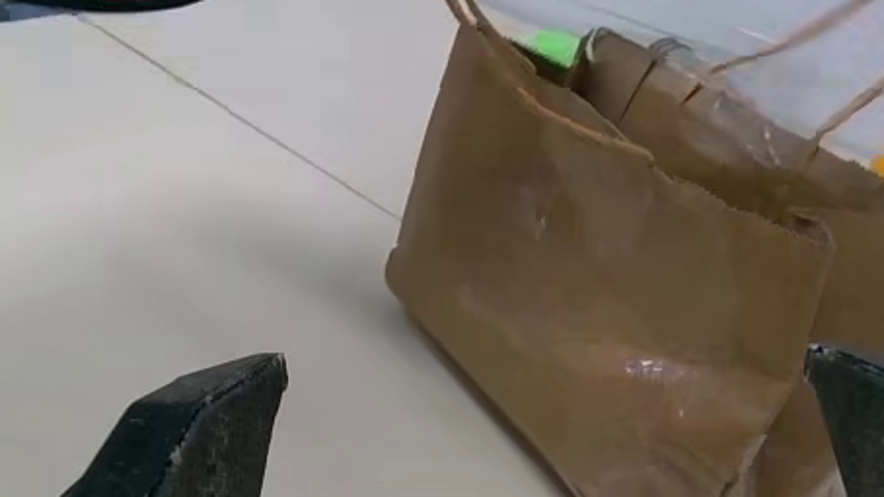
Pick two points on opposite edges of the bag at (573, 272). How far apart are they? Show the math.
True span: about 14.5 cm
Opposite edges: (494, 403), (695, 76)
Apparent span = sqrt((695 - 494)^2 + (403 - 76)^2) = 384 px
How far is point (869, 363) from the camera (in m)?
0.090
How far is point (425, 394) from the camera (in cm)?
34.4
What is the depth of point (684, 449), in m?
0.244
